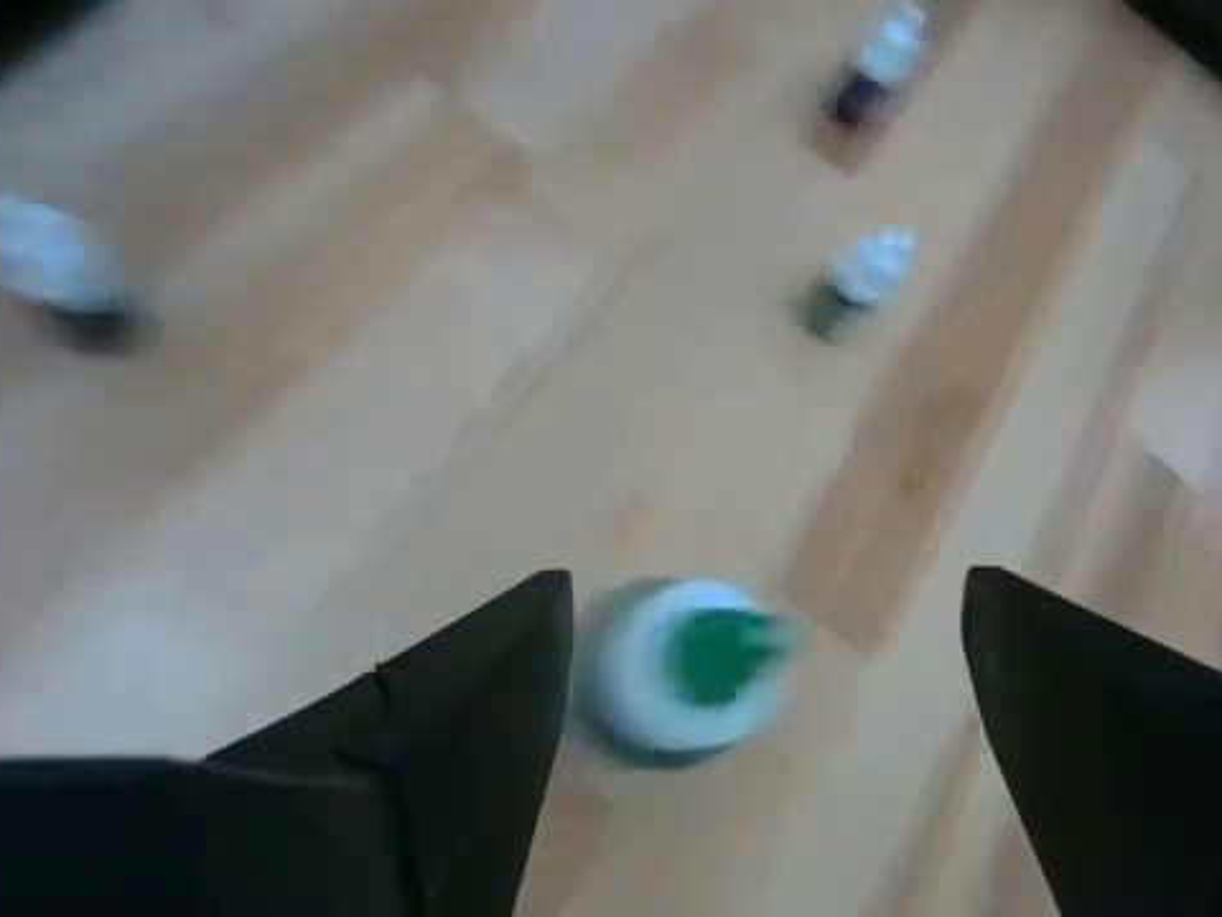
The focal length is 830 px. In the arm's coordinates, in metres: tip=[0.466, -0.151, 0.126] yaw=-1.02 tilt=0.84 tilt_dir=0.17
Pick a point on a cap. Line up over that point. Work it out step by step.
Cap: at (683, 668)
Where the gripper would land: (703, 648)
Offset right in the picture: about -0.002 m
Offset up in the picture: about -0.003 m
Picture right, in the arm's axes = (cos(yaw), sin(yaw)) = (cos(-1.02), sin(-1.02)) = (0.523, -0.852)
Picture up, in the arm's axes = (-sin(yaw), cos(yaw)) = (0.852, 0.523)
Move = offset right * picture right + offset up * picture up = -0.002 * (0.523, -0.852) + (-0.003) * (0.852, 0.523) = (-0.004, 0.000) m
Goal = tip + move = (0.466, -0.151) + (-0.004, 0.000) = (0.462, -0.151) m
Length of the move = sqrt((-0.004)^2 + 0.000^2) = 0.004 m
Lined up already (within 0.02 m)? 0.004 < 0.02, so yes
